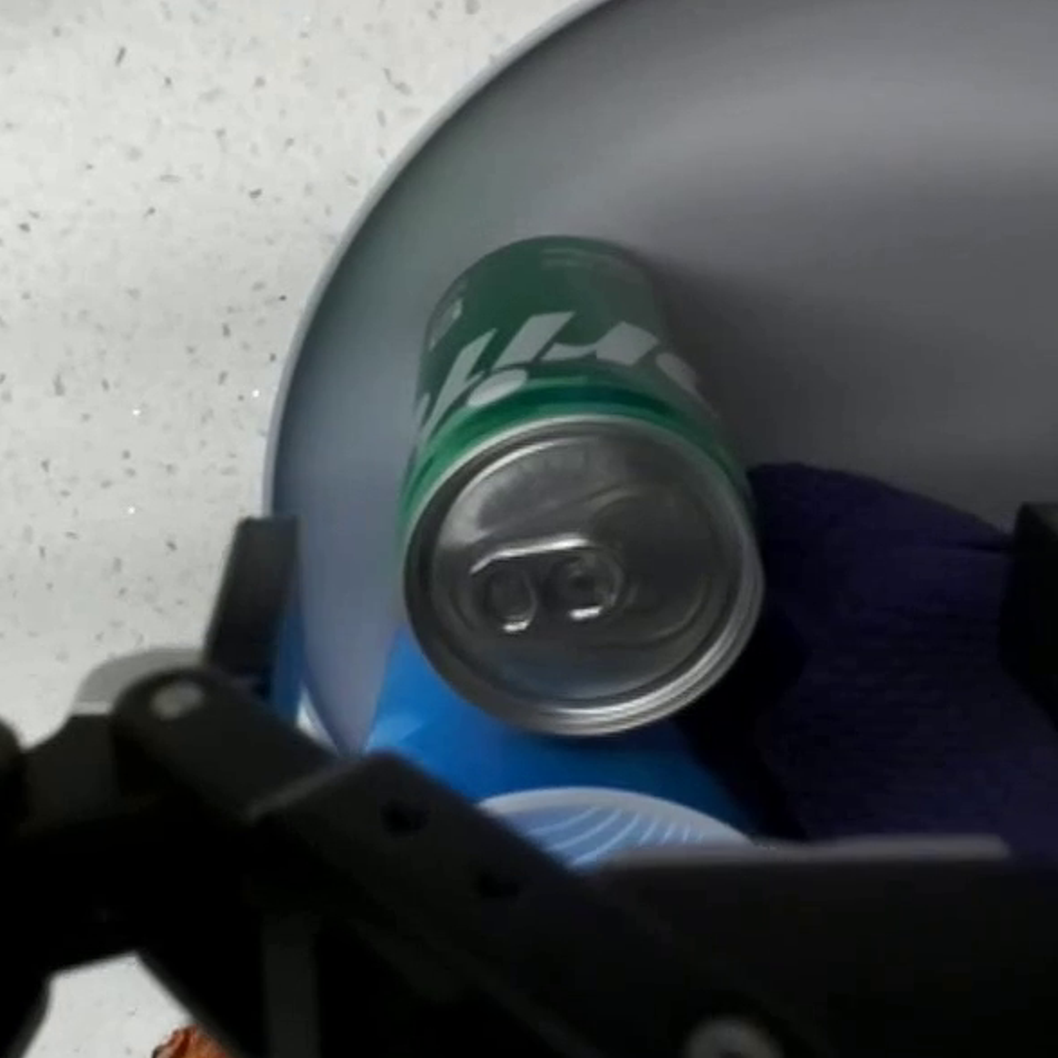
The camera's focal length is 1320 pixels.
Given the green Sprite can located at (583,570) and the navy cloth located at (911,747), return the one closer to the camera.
That would be the green Sprite can.
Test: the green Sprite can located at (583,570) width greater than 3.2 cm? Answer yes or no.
Yes
